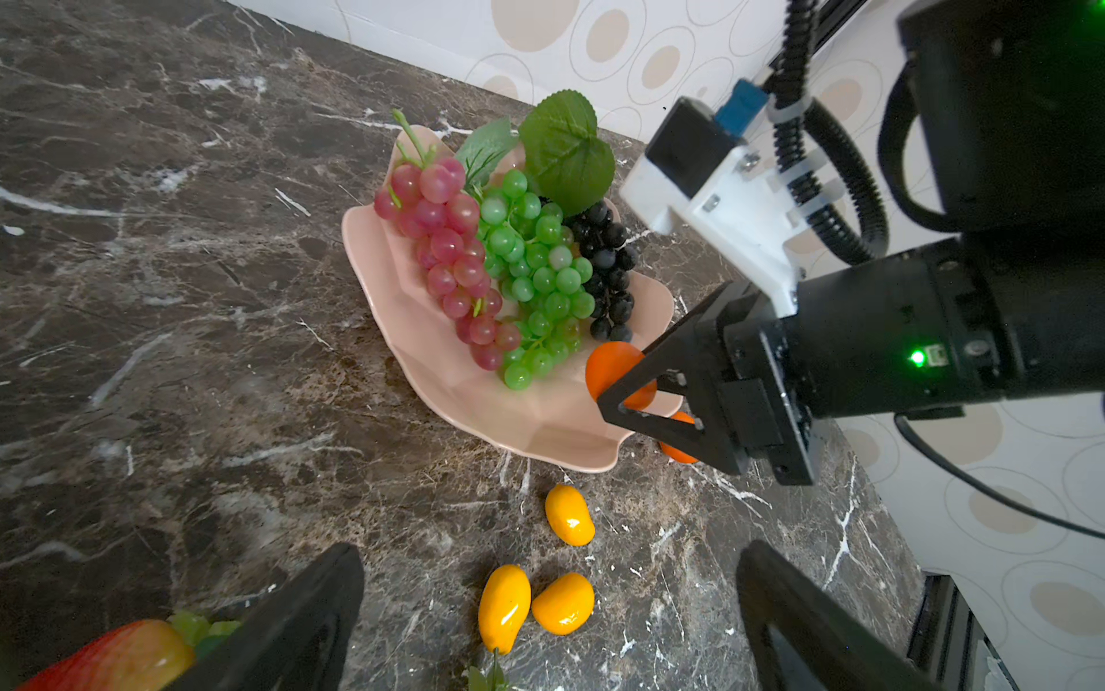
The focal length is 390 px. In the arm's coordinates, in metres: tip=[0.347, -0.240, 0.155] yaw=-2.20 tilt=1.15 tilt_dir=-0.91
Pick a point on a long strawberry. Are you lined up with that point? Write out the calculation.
Long strawberry: pixel (140, 656)
Spot straight below the gripper: (394, 602)
Gap right in the picture ~ -0.086 m
Gap up in the picture ~ -0.017 m
Picture right, in the arm's axes = (cos(yaw), sin(yaw)) = (cos(-2.20), sin(-2.20)) = (-0.589, -0.808)
Picture up, in the arm's axes = (-sin(yaw), cos(yaw)) = (0.808, -0.589)
Move = gap right * picture right + gap up * picture up = -0.086 * (-0.589, -0.808) + (-0.017) * (0.808, -0.589) = (0.037, 0.080) m
New position = tip + move = (0.347, -0.240) + (0.037, 0.080) = (0.384, -0.160) m
Length of the move = sqrt(0.037**2 + 0.080**2) = 0.088 m
Lined up (within 0.02 m)? 0.088 >= 0.02, so no
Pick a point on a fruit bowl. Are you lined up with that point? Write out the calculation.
Fruit bowl: pixel (547, 423)
Spot straight below the gripper: (394, 602)
Gap right in the picture ~ 0.073 m
Gap up in the picture ~ 0.095 m
Picture right, in the arm's axes = (cos(yaw), sin(yaw)) = (cos(-2.20), sin(-2.20)) = (-0.589, -0.808)
Picture up, in the arm's axes = (-sin(yaw), cos(yaw)) = (0.808, -0.589)
Move = gap right * picture right + gap up * picture up = 0.073 * (-0.589, -0.808) + 0.095 * (0.808, -0.589) = (0.034, -0.115) m
New position = tip + move = (0.347, -0.240) + (0.034, -0.115) = (0.381, -0.355) m
Length of the move = sqrt(0.034**2 + (-0.115)**2) = 0.120 m
Lined up (within 0.02 m)? 0.120 >= 0.02, so no
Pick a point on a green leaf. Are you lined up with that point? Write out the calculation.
Green leaf: pixel (570, 159)
Spot straight below the gripper: (394, 602)
Gap right in the picture ~ 0.045 m
Gap up in the picture ~ 0.252 m
Picture right, in the arm's axes = (cos(yaw), sin(yaw)) = (cos(-2.20), sin(-2.20)) = (-0.589, -0.808)
Picture up, in the arm's axes = (-sin(yaw), cos(yaw)) = (0.808, -0.589)
Move = gap right * picture right + gap up * picture up = 0.045 * (-0.589, -0.808) + 0.252 * (0.808, -0.589) = (0.177, -0.185) m
New position = tip + move = (0.347, -0.240) + (0.177, -0.185) = (0.524, -0.425) m
Length of the move = sqrt(0.177**2 + (-0.185)**2) = 0.256 m
Lined up (within 0.02 m)? 0.256 >= 0.02, so no
